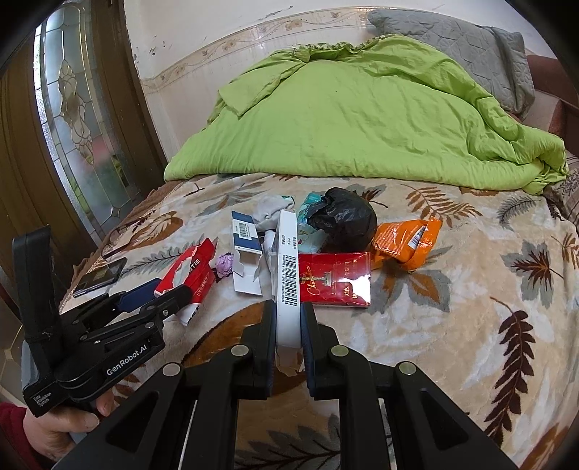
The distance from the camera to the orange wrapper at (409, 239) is 0.202 metres.
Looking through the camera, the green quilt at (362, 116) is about 0.453 metres away.
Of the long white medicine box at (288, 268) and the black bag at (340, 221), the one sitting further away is the black bag.
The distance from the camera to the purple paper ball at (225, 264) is 0.279 metres.
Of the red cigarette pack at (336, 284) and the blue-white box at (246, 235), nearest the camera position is the red cigarette pack.
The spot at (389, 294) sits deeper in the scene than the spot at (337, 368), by 0.144 metres.
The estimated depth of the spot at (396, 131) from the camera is 0.427 metres.
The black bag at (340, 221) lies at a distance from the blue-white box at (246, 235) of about 0.126 metres.
